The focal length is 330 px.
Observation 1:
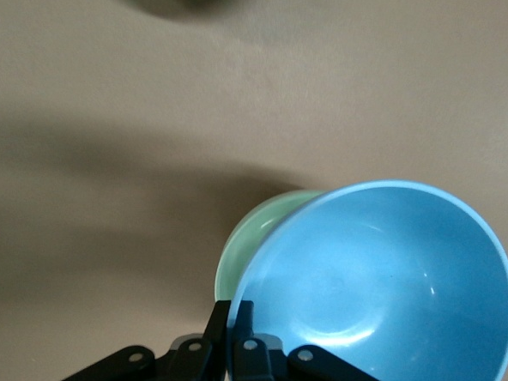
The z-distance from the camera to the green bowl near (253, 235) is 211 mm.
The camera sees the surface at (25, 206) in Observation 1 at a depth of 238 mm.
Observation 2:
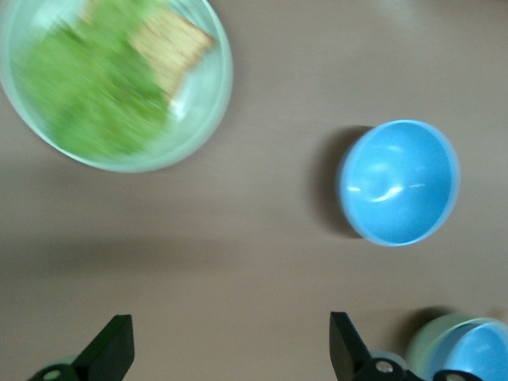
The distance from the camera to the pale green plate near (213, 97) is 343 mm.
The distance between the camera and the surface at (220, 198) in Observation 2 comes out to 370 mm.
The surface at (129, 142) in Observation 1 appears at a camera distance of 241 mm.
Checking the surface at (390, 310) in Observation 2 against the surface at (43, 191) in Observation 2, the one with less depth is the surface at (43, 191) in Observation 2.
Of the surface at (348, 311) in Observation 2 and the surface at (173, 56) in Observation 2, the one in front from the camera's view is the surface at (173, 56) in Observation 2.
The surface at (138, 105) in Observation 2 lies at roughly 311 mm from the camera.
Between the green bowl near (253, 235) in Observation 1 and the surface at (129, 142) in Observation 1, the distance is 114 mm.
